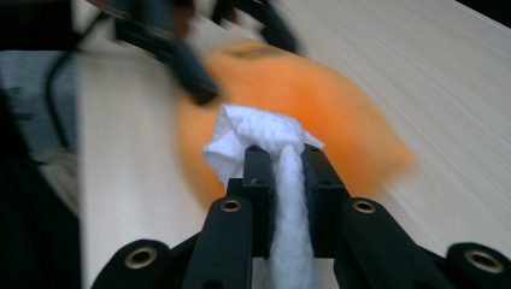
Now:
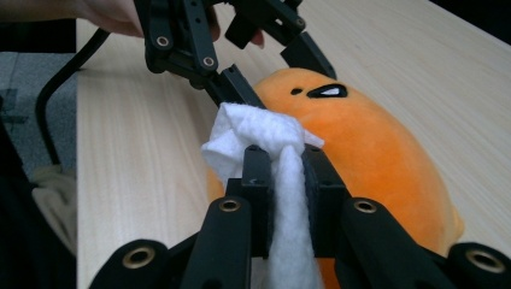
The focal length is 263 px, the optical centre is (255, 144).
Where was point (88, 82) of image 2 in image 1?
[90, 66]
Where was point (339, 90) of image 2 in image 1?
moved
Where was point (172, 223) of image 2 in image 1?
[166, 182]
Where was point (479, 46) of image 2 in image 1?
[463, 26]
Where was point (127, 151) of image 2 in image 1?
[125, 123]
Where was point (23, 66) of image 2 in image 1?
[28, 65]
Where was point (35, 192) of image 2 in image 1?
[44, 168]
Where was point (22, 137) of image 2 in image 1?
[30, 133]
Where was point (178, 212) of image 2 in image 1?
[171, 173]
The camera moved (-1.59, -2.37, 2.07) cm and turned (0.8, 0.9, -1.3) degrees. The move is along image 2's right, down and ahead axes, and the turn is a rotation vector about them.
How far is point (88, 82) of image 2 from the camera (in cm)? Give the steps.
Match in image 1: (90, 66)
Lens distortion: small
Corrected for the turn = (90, 66) rotated by (-0.8, -0.9, 1.3) degrees = (87, 65)
Disparity in y = 65 - 82 = -17 px
Pixels from centre = 65 - 144 = -79 px
Depth = (focal length · move down - pixels from centre · move ahead) / disparity = (263 · (-2.37) - (-79) · 2.07) / (-17) = (-623.31 - (-163.53)) / (-17) = -459.78 / (-17) = 27.0 cm
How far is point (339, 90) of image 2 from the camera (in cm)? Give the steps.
Match in image 1: it moved, so can't triangulate
Depth ≈ 13.4 cm
